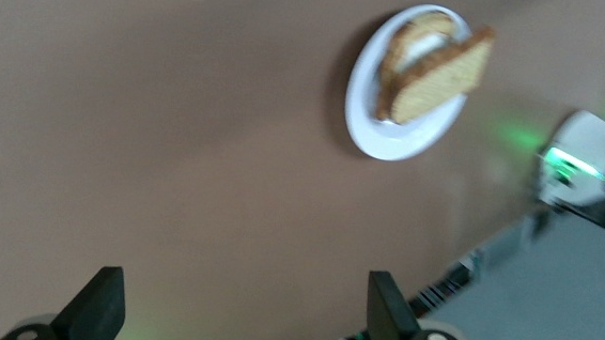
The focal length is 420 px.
To slide the slice at (444, 77) away from the centre of the photo, which side of it should I push, left or right? Left
As the wrist camera sees it, which direction, left or right, brings the gripper toward contact with the slice at (444, 77)? Right
